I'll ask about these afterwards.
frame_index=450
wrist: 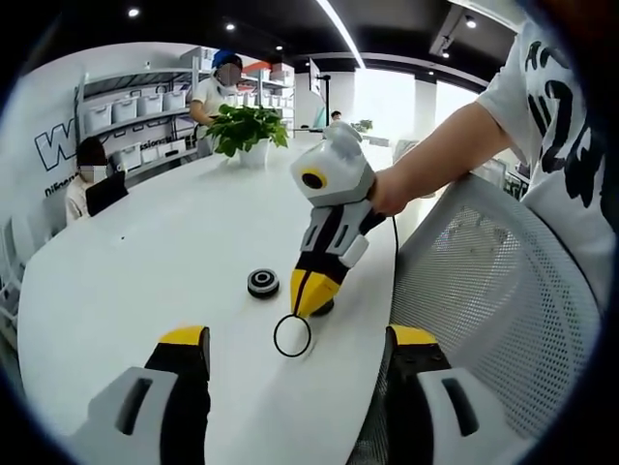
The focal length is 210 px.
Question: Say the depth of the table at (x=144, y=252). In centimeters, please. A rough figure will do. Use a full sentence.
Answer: From the lens, the table at (x=144, y=252) is about 33 cm away.

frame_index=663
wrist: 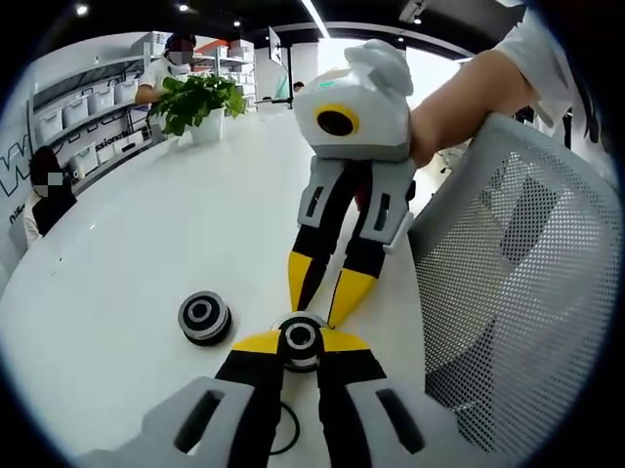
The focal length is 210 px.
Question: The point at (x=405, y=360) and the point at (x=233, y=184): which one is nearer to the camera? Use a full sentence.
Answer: Of the point at (x=405, y=360) and the point at (x=233, y=184), nearest the camera position is the point at (x=405, y=360).

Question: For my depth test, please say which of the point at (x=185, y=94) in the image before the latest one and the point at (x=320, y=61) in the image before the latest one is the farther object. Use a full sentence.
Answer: Ranking the point at (x=185, y=94) in the image before the latest one and the point at (x=320, y=61) in the image before the latest one by depth, the farther comes out as the point at (x=320, y=61) in the image before the latest one.

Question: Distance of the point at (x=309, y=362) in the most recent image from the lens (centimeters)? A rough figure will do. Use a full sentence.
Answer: The picture puts the point at (x=309, y=362) in the most recent image at a depth of 11 cm.

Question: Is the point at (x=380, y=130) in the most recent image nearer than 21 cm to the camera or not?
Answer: yes

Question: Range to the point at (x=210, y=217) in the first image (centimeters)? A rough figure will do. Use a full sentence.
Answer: The estimated depth of the point at (x=210, y=217) in the first image from the camera is 45 cm.

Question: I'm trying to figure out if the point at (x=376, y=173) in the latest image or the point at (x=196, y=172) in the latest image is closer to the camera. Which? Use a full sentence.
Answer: Weighing the point at (x=376, y=173) in the latest image against the point at (x=196, y=172) in the latest image for camera distance, the nearer is the point at (x=376, y=173) in the latest image.

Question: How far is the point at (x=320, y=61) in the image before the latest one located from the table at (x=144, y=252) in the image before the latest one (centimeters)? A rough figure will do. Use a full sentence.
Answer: The distance of the point at (x=320, y=61) in the image before the latest one from the table at (x=144, y=252) in the image before the latest one is about 599 cm.

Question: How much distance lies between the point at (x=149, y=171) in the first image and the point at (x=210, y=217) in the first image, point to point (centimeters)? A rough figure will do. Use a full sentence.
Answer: The Euclidean distance from the point at (x=149, y=171) in the first image to the point at (x=210, y=217) in the first image measures 248 cm.

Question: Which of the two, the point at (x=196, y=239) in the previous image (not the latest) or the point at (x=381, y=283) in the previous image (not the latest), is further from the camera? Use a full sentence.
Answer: In terms of distance to the camera, between the point at (x=196, y=239) in the previous image (not the latest) and the point at (x=381, y=283) in the previous image (not the latest) the larger belongs to the point at (x=196, y=239) in the previous image (not the latest).

